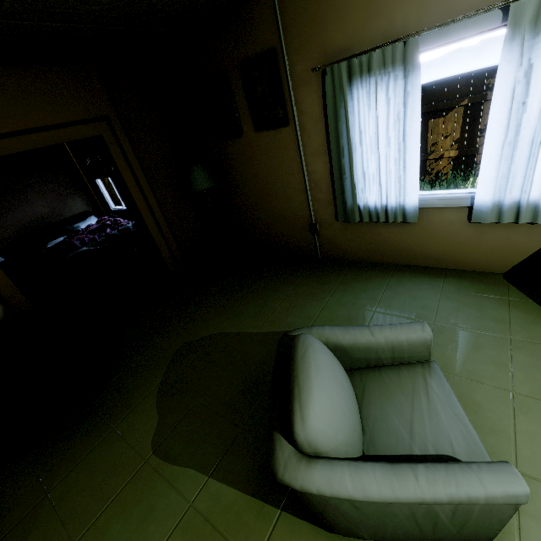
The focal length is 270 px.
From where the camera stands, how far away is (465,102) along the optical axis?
565 cm

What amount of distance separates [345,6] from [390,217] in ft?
6.14

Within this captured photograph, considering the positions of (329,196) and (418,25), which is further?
(329,196)

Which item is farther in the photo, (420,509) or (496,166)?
(496,166)

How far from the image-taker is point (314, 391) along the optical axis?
109 centimetres

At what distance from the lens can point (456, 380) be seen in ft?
6.16

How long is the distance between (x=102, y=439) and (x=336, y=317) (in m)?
2.24

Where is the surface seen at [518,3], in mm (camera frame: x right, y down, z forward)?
(1588, -1707, 1731)

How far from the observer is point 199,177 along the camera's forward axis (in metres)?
3.61

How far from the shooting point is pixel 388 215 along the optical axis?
9.52 feet

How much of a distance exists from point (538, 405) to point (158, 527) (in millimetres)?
2370

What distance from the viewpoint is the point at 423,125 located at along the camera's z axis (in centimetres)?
627

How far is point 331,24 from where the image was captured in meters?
2.35

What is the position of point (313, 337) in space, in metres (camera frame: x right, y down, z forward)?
(0.22, 0.34, 1.39)

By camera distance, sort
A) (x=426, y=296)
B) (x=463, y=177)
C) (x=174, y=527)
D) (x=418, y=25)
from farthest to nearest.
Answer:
1. (x=463, y=177)
2. (x=426, y=296)
3. (x=418, y=25)
4. (x=174, y=527)

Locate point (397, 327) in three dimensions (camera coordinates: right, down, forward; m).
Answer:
(0.72, 0.32, 1.52)

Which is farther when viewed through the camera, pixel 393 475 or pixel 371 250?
pixel 371 250

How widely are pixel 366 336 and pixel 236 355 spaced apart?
4.71 ft

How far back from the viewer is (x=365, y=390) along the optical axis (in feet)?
4.79

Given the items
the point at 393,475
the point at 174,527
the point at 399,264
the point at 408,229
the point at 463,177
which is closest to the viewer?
the point at 393,475

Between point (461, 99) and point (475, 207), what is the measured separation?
4.89 m

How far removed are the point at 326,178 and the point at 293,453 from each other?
2.80 metres

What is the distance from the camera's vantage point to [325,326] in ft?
5.24
